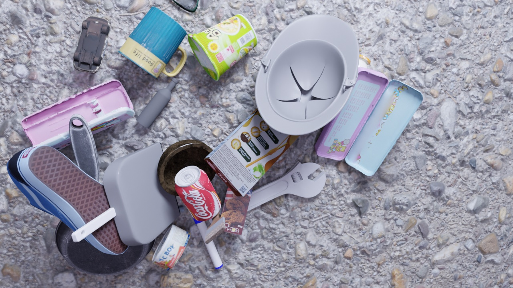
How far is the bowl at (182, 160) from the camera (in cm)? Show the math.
Edges: (157, 172), (215, 172)
Actual span: about 11.5 cm
Apparent span = 215 - 157 = 58 px
Focal length: about 370 px
Depth = focal length * actual span / apparent span = 370 * 11.5 / 58 = 73.4 cm
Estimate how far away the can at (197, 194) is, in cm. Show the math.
Edges: (183, 168), (211, 219)
Actual span: about 11.2 cm
Apparent span = sqrt((211 - 183)^2 + (219 - 168)^2) = 58 px
Depth = focal length * actual span / apparent span = 370 * 11.2 / 58 = 71.4 cm
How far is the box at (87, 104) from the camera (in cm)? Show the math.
Edges: (29, 139), (128, 95)
Actual span: about 19.9 cm
Apparent span = sqrt((128 - 29)^2 + (139 - 95)^2) = 108 px
Depth = focal length * actual span / apparent span = 370 * 19.9 / 108 = 68.2 cm
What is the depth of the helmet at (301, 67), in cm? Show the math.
Edges: (307, 15), (307, 134)
Actual span: about 23.8 cm
Apparent span = 134 - 15 = 119 px
Depth = focal length * actual span / apparent span = 370 * 23.8 / 119 = 74.0 cm
